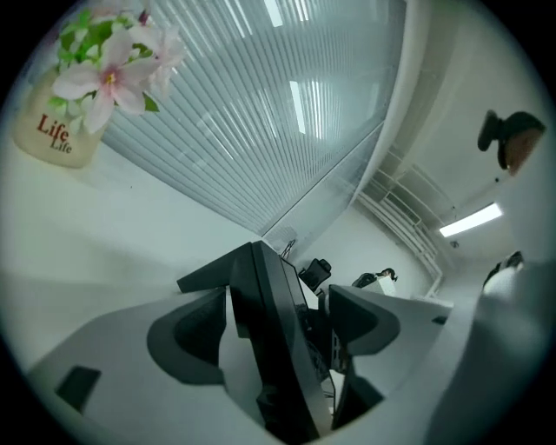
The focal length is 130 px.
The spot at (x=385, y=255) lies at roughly 215 cm from the camera.
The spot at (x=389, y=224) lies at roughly 200 cm from the camera.
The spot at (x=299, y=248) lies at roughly 203 cm from the camera.
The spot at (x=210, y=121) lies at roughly 26 cm from the camera.
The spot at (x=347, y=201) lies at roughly 212 cm from the camera.
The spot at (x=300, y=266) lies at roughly 250 cm from the camera.
